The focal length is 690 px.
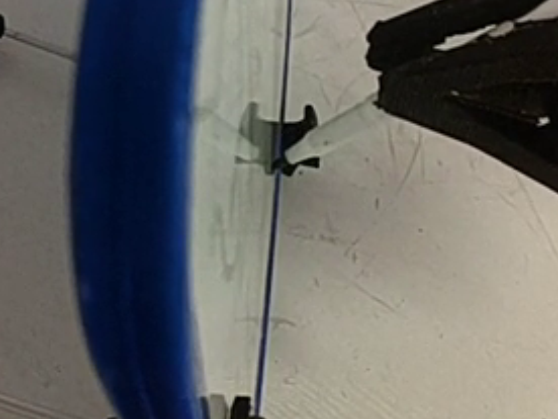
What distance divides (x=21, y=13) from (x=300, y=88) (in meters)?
0.16

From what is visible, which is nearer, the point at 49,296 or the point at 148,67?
the point at 148,67

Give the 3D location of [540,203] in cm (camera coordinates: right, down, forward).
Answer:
(18.2, 0.0, 45.8)

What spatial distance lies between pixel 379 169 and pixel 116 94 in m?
0.35

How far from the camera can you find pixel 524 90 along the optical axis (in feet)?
0.62

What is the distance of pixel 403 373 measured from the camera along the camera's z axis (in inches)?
12.23

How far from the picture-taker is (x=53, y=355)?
229mm

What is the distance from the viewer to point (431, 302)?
0.35m

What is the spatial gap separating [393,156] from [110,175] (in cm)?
36.6

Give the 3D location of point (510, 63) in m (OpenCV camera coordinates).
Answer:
(0.060, -0.036, 0.168)

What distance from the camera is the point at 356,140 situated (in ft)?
1.26

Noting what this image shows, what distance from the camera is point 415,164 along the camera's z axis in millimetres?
401

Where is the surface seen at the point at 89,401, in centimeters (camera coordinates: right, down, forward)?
(-6.3, 6.8, 22.7)

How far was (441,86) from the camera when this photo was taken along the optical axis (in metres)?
0.17

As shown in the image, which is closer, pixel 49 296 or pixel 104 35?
pixel 104 35

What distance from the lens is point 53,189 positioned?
0.26m

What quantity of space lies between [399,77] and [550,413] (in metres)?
0.26

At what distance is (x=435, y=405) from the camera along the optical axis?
1.018 feet

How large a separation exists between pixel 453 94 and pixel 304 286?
0.473ft

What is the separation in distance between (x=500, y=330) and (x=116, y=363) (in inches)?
13.71
